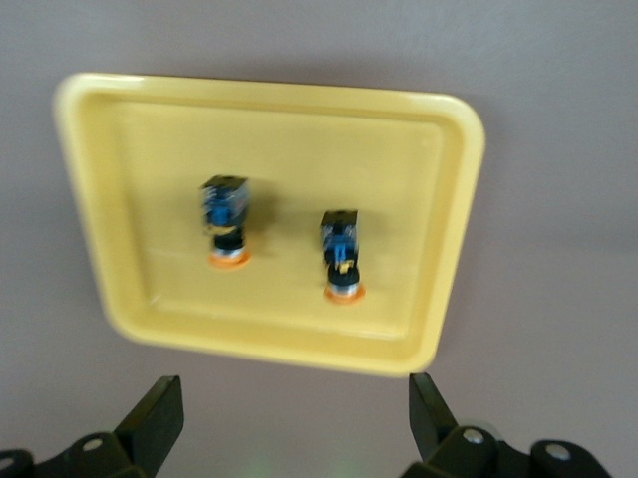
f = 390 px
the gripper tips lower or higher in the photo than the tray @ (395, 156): lower
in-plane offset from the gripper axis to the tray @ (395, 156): 73 mm to the right; 110 mm up
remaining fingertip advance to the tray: 164 mm
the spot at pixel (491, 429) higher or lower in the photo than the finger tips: lower
